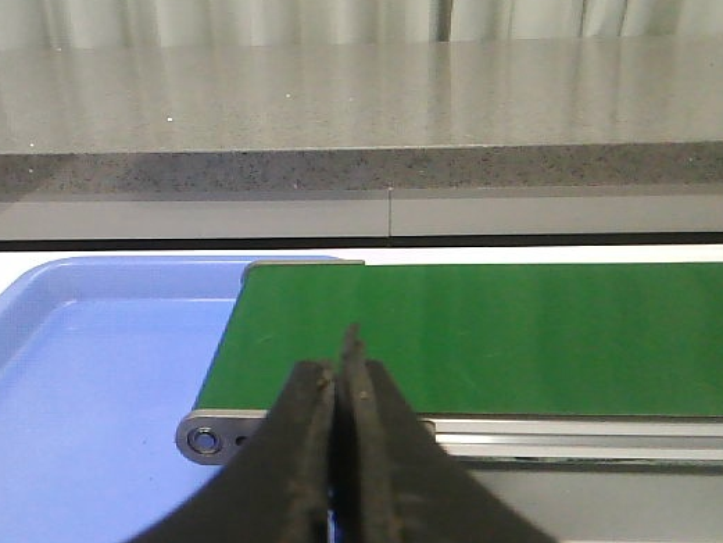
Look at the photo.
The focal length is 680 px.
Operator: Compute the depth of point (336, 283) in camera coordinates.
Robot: 16.5 inches
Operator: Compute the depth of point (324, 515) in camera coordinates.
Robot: 3.3 inches
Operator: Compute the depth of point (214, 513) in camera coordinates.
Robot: 2.9 inches
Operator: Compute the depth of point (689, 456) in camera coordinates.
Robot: 12.0 inches
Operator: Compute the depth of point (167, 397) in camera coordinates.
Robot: 16.6 inches
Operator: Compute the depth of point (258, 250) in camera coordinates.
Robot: 24.9 inches
